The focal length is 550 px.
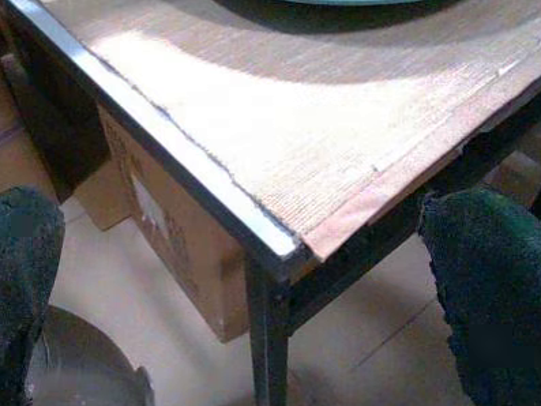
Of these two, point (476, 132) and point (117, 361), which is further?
point (117, 361)

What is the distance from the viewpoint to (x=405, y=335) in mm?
896

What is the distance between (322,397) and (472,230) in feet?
2.647

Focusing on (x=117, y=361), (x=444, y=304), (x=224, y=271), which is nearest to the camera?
(x=444, y=304)

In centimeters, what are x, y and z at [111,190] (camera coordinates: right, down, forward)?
(-30.7, -2.5, 103.7)

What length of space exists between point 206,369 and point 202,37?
26.44 inches

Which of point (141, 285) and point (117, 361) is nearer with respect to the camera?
point (117, 361)

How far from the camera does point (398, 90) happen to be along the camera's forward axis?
252 mm

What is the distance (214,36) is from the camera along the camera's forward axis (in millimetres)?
282

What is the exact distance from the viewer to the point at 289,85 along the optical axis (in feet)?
0.843

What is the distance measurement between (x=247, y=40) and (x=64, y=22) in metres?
0.105

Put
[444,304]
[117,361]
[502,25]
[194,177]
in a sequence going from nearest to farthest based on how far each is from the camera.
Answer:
[444,304], [194,177], [502,25], [117,361]

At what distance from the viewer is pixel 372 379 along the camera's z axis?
85.9 cm

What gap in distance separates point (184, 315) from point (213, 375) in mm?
105

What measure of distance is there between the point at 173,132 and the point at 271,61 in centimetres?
6.3

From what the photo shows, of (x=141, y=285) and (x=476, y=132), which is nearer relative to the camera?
(x=476, y=132)

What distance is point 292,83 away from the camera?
0.257m

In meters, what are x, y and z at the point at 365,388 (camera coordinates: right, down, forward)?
(0.136, 0.271, 0.852)

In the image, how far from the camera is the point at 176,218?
29.24 inches

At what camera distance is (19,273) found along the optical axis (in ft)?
0.255

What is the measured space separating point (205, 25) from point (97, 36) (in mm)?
58

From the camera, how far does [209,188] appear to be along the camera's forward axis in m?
0.220

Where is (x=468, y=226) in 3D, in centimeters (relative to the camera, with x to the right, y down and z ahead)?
(3.0, 0.3, 9.0)
